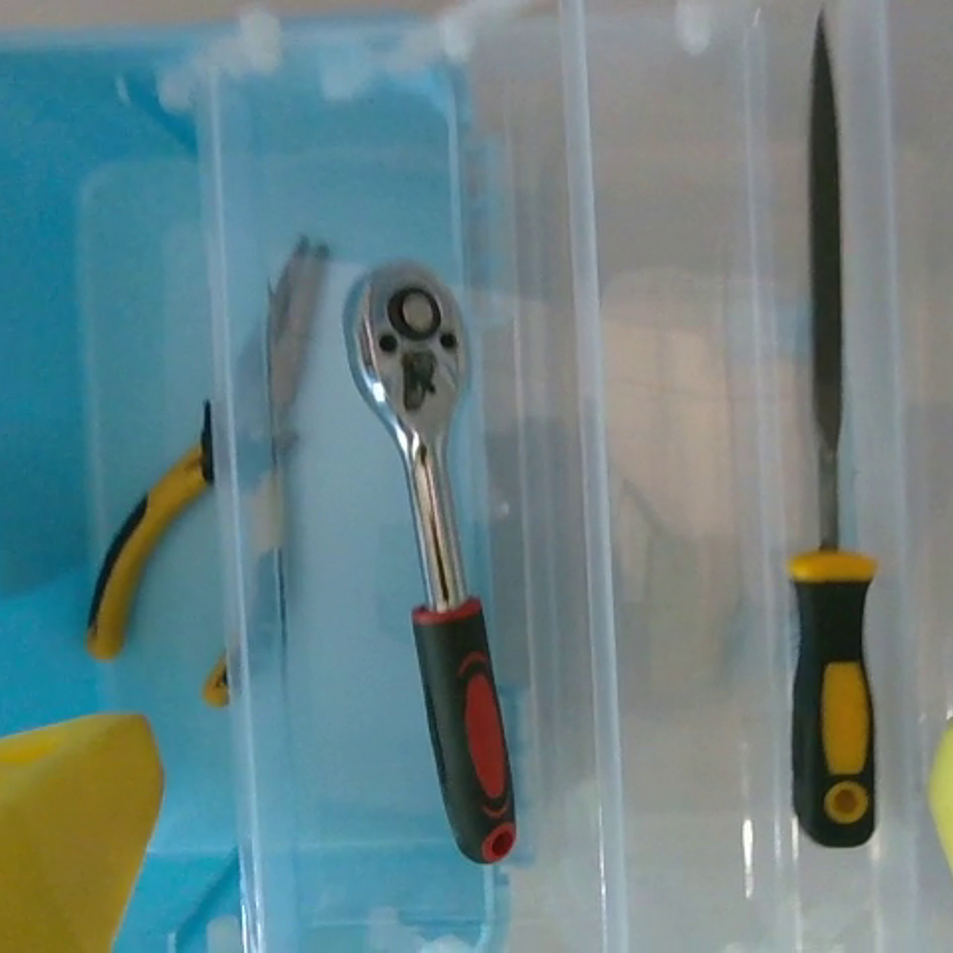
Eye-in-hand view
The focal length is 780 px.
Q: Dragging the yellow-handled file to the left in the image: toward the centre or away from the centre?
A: Toward the centre
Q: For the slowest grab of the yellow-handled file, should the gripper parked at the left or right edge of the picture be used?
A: Left
